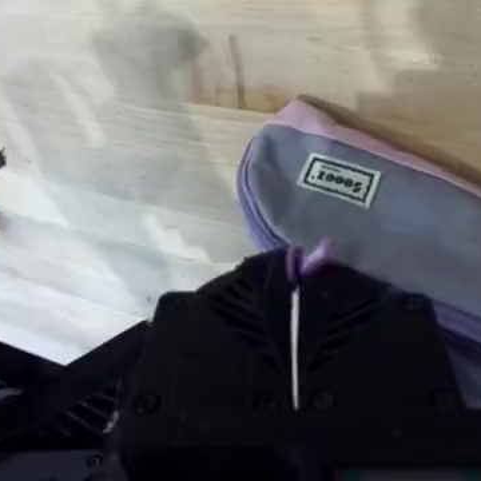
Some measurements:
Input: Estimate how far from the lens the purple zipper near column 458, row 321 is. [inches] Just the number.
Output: 8.5
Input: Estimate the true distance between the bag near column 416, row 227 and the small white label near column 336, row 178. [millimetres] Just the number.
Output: 48
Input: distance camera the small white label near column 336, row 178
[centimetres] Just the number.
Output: 25.1
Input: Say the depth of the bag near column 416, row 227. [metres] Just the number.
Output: 0.233
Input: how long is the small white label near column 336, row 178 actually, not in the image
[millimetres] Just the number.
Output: 40
